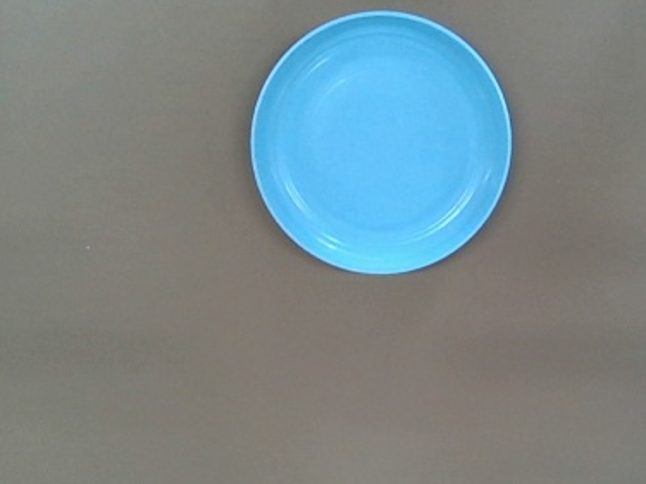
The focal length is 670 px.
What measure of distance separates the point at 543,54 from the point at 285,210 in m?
0.235

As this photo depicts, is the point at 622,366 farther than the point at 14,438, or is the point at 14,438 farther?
the point at 14,438

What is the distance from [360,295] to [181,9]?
0.266m

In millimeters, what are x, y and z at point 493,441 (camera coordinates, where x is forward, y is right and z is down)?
(587, 155, 182)

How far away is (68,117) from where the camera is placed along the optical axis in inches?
21.86

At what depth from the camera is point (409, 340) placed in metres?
0.572

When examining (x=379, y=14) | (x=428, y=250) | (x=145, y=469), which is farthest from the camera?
(x=145, y=469)

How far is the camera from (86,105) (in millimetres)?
551

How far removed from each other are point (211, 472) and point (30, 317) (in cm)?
21.5

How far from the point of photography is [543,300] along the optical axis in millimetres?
552

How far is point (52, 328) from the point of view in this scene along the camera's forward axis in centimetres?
60.2

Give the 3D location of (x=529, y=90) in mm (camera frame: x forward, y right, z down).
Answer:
(514, 161, -118)

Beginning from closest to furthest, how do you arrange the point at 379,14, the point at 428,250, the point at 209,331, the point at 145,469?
the point at 379,14 < the point at 428,250 < the point at 209,331 < the point at 145,469

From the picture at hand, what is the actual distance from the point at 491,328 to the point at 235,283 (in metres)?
0.223

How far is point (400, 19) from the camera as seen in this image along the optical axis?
501mm

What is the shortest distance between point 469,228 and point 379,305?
0.101 meters

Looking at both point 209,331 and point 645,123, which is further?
point 209,331

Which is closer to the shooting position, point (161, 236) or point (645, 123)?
point (645, 123)

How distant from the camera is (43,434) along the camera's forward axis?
0.629m

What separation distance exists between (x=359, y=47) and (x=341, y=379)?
27.9 centimetres

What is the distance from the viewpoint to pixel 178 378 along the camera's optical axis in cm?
60.1

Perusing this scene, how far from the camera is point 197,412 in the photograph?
0.608 meters

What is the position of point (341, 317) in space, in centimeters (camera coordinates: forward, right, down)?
(57.2, 1.7, 6.6)
